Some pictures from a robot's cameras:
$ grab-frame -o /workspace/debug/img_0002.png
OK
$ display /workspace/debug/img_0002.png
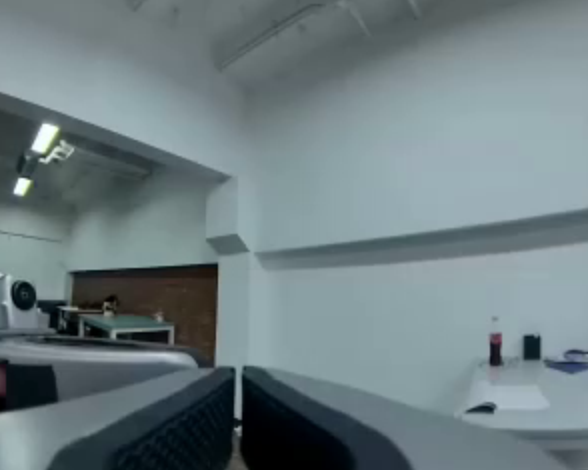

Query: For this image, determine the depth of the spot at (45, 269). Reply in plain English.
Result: 5.23m, roughly.
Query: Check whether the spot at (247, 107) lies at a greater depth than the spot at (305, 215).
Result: yes
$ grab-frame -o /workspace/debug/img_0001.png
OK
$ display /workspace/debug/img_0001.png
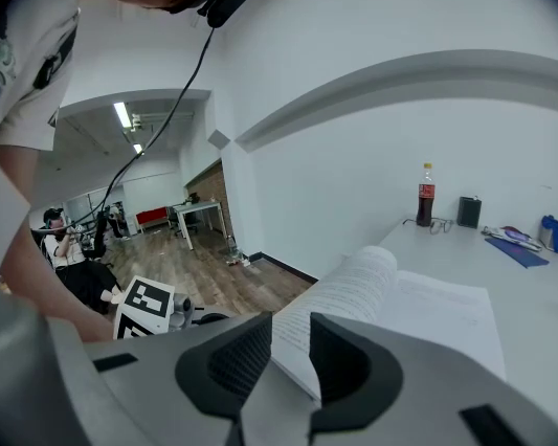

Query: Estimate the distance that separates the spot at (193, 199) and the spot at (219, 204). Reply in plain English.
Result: The distance is about 1.11m.
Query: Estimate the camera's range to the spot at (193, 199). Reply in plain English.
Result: The camera is 3.66m from the spot at (193, 199).
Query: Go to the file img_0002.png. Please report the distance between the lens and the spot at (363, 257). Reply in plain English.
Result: It's about 2.19m away.
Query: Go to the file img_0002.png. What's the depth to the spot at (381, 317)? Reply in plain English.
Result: It's 2.04m away.
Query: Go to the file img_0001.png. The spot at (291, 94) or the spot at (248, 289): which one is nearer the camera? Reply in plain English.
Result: The nearer one is the spot at (291, 94).
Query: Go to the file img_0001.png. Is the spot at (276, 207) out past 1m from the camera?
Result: yes
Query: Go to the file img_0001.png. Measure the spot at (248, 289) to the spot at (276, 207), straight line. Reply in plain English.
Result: Looks like 0.89m.
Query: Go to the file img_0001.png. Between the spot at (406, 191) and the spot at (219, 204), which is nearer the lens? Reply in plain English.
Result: Pretty sure it's the spot at (406, 191).
